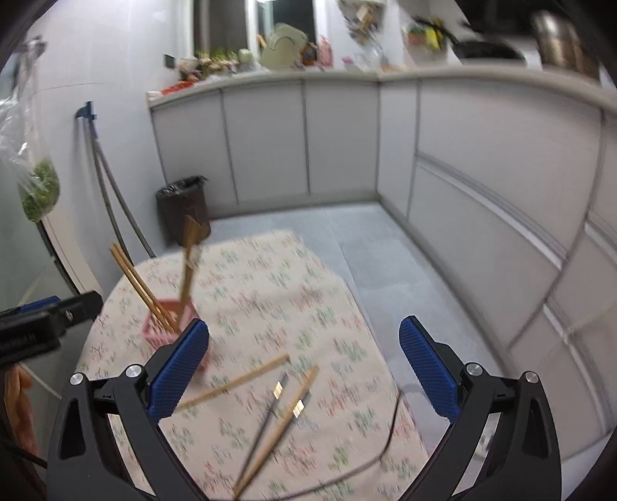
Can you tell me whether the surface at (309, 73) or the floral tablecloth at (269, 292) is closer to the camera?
That's the floral tablecloth at (269, 292).
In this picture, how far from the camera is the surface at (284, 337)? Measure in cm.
Somewhere near 38.1 cm.
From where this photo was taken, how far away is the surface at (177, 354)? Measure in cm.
Somewhere near 7.4 cm.
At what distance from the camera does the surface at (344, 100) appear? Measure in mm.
Maybe 1019 mm.
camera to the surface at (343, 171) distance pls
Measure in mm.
1261 mm or so.
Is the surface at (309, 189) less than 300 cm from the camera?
yes
